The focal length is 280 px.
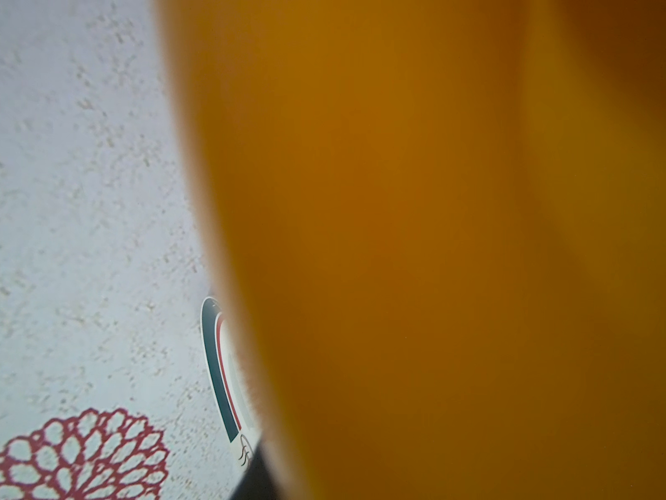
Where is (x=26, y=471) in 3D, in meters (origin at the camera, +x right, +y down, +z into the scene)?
(-0.270, 0.182, 0.228)

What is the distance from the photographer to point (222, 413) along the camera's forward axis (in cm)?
31.1

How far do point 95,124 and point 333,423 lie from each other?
284 millimetres

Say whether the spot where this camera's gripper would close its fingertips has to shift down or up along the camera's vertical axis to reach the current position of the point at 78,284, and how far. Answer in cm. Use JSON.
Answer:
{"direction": "up", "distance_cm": 2.0}

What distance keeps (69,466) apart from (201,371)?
132mm

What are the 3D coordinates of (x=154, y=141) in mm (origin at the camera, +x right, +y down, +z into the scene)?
(-170, -96, 249)

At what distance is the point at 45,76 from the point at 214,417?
358 mm

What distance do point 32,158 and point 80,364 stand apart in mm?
172

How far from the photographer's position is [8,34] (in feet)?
0.588

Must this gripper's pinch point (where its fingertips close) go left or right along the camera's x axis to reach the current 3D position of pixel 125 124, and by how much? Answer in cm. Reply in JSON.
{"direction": "left", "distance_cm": 17.7}

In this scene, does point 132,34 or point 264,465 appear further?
point 132,34

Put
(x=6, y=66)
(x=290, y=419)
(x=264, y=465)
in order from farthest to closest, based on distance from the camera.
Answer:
(x=6, y=66)
(x=290, y=419)
(x=264, y=465)

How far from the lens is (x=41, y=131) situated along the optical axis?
0.199m

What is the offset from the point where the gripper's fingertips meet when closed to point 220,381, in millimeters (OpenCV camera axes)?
(-120, 91, 215)

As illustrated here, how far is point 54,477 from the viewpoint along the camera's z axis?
0.242m

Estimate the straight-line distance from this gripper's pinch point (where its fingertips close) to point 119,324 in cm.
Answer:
25.6

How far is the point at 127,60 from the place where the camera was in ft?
0.739

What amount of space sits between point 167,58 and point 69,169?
0.415 ft

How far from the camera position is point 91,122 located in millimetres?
217

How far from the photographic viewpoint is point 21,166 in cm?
19.5

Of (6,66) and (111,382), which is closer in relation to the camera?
(6,66)

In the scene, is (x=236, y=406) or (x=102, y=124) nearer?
(x=102, y=124)

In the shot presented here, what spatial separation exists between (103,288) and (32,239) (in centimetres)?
6.3

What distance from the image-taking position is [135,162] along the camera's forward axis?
242 millimetres

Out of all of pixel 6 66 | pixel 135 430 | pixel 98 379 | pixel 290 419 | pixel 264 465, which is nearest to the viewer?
pixel 264 465

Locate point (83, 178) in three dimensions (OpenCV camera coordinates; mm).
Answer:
(-213, -57, 220)

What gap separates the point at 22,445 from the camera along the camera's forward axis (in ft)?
0.733
